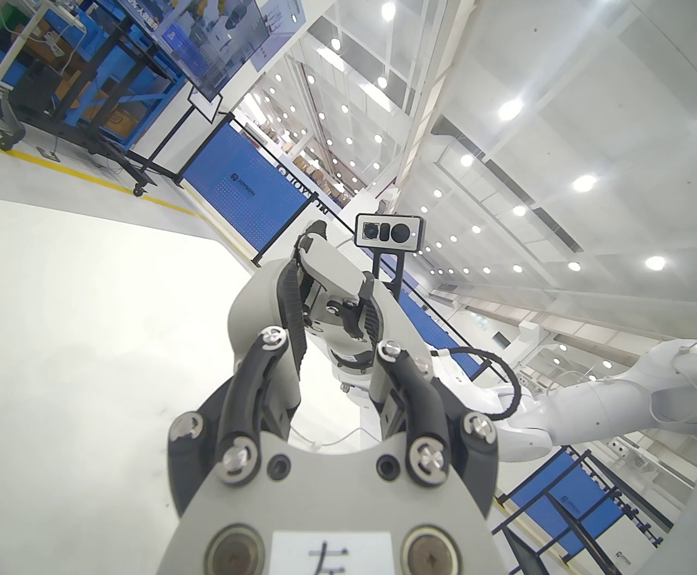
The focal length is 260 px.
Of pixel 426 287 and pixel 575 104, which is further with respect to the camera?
pixel 426 287

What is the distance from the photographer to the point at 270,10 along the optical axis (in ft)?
8.33

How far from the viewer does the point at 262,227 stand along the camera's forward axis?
3.29 metres

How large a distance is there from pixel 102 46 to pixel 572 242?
632.7cm

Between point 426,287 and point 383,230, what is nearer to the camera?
point 383,230

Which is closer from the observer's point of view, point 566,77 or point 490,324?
point 566,77

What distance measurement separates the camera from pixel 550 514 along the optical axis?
10.963ft

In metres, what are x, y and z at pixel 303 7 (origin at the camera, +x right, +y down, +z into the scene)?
(-0.411, -3.276, 2.816)

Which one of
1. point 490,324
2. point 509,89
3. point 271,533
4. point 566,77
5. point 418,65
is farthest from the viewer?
point 490,324

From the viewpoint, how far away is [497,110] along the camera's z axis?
3.56 m

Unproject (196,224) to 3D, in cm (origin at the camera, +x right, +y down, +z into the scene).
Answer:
(-153.3, -68.0, 276.0)

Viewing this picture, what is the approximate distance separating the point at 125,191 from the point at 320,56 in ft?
16.33

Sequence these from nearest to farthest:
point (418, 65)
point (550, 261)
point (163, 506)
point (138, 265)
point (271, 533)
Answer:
point (271, 533) → point (163, 506) → point (138, 265) → point (418, 65) → point (550, 261)

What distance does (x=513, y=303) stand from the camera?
6.69m

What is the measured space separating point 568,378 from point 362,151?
7148 mm

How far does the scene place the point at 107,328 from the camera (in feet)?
0.86

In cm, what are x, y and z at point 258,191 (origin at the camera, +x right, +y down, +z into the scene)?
(-99.9, -120.1, 323.6)

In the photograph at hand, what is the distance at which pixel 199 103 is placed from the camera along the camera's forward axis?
2.38 m

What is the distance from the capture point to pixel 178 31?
1.66 metres

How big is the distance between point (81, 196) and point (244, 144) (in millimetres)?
2123

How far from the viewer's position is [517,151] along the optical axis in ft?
12.54

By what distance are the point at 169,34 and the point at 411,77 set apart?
3.84m

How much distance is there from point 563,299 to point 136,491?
7.32m
